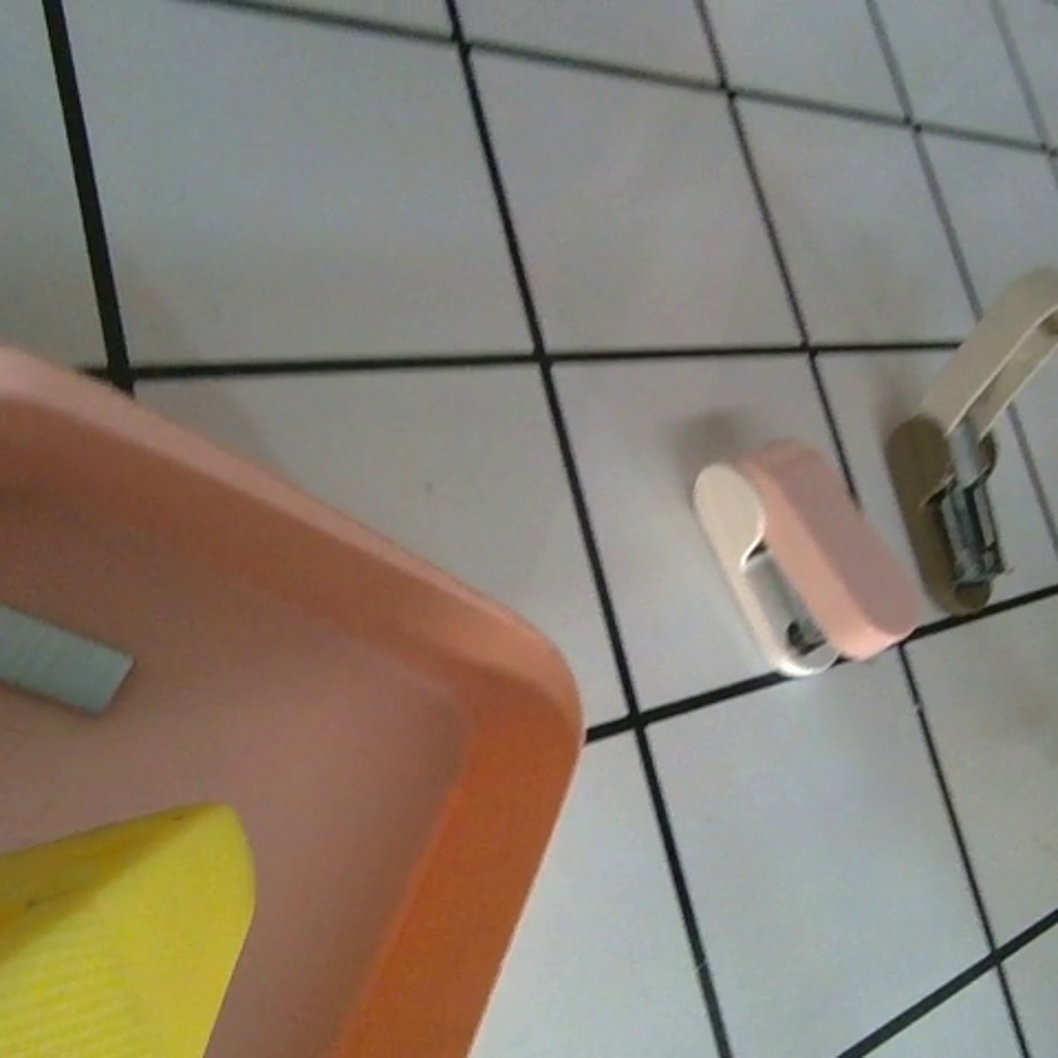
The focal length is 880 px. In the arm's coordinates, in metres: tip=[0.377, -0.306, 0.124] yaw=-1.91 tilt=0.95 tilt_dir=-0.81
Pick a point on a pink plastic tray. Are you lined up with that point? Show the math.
Pink plastic tray: at (404, 730)
Spot straight below the gripper: (387, 851)
Offset right in the picture ≈ 0.001 m
Offset up in the picture ≈ 0.025 m
Picture right, in the arm's axes = (cos(yaw), sin(yaw)) = (cos(-1.91), sin(-1.91)) = (-0.333, -0.943)
Picture up, in the arm's axes = (-sin(yaw), cos(yaw)) = (0.943, -0.333)
Move = offset right × picture right + offset up × picture up = 0.001 × (-0.333, -0.943) + 0.025 × (0.943, -0.333) = (0.023, -0.009) m
Target = tip + move = (0.377, -0.306) + (0.023, -0.009) = (0.400, -0.315) m
Length of the move = √(0.023² + (-0.009)²) = 0.025 m
Lined up (within 0.02 m)? 0.025 ≥ 0.02, so no
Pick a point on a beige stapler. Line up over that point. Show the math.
Beige stapler: at (964, 441)
Spot straight below the gripper: (387, 851)
Offset right in the picture ≈ 0.166 m
Offset up in the picture ≈ 0.125 m
Picture right, in the arm's axes = (cos(yaw), sin(yaw)) = (cos(-1.91), sin(-1.91)) = (-0.333, -0.943)
Picture up, in the arm's axes = (-sin(yaw), cos(yaw)) = (0.943, -0.333)
Move = offset right × picture right + offset up × picture up = 0.166 × (-0.333, -0.943) + 0.125 × (0.943, -0.333) = (0.063, -0.198) m
Target = tip + move = (0.377, -0.306) + (0.063, -0.198) = (0.440, -0.504) m
Length of the move = √(0.063² + (-0.198)²) = 0.208 m
Lined up already (within 0.02 m)? 0.208 ≥ 0.02, so no
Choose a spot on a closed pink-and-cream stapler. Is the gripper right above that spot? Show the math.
Closed pink-and-cream stapler: at (810, 554)
Spot straight below the gripper: (387, 851)
Offset right in the picture ≈ 0.090 m
Offset up in the picture ≈ 0.071 m
Picture right, in the arm's axes = (cos(yaw), sin(yaw)) = (cos(-1.91), sin(-1.91)) = (-0.333, -0.943)
Picture up, in the arm's axes = (-sin(yaw), cos(yaw)) = (0.943, -0.333)
Move = offset right × picture right + offset up × picture up = 0.090 × (-0.333, -0.943) + 0.071 × (0.943, -0.333) = (0.037, -0.109) m
Target = tip + move = (0.377, -0.306) + (0.037, -0.109) = (0.414, -0.415) m
Length of the move = √(0.037² + (-0.109)²) = 0.115 m
Lined up (within 0.02 m)? 0.115 ≥ 0.02, so no
